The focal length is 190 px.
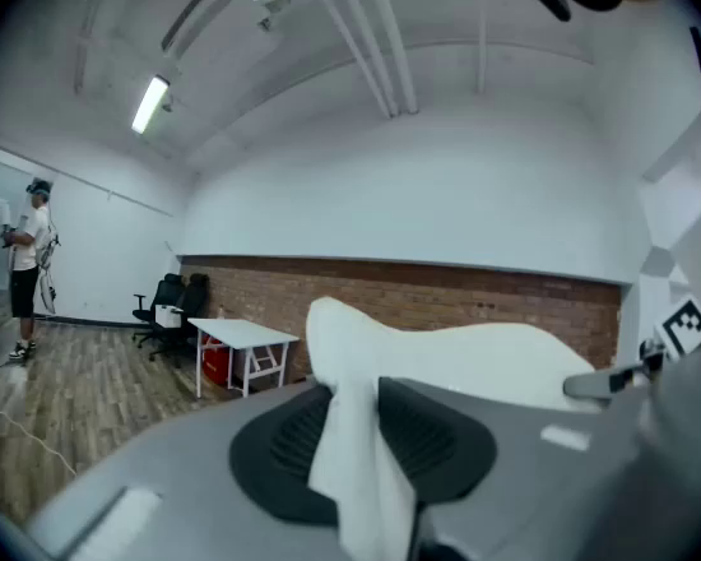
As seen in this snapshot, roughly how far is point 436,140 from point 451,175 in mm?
338

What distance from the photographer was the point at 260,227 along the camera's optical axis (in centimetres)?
178.3

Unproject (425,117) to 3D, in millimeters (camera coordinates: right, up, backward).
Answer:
(592, 1319, -1232)

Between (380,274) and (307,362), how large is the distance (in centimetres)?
93.3

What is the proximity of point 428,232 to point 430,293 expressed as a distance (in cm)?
39.9

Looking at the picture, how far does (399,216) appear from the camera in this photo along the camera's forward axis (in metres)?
1.216

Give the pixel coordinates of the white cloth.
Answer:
(358, 476)

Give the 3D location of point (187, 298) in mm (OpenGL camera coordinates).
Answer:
(-2322, -247, -2276)

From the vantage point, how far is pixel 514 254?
0.906 metres

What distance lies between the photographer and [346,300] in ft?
4.776

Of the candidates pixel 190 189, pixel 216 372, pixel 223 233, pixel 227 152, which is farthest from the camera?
pixel 190 189

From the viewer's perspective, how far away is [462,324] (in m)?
1.101

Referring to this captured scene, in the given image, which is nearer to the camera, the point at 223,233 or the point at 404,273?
the point at 404,273

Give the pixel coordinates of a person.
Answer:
(27, 265)

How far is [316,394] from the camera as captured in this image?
9.1cm

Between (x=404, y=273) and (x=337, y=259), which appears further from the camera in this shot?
(x=337, y=259)

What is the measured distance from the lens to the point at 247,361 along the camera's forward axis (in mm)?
1133

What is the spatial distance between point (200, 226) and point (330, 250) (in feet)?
8.006

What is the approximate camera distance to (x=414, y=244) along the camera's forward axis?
115.9 cm
